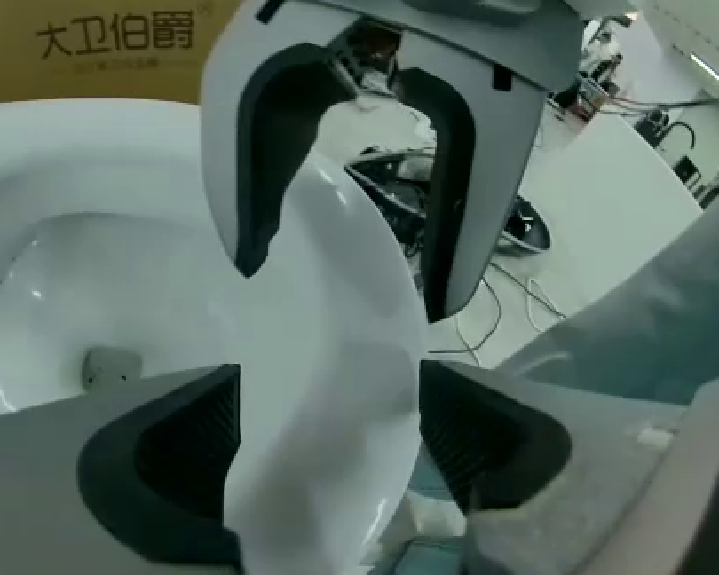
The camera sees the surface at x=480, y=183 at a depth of 0.088 m.
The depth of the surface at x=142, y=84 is 0.338 m.
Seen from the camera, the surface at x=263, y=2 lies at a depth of 0.059 m.
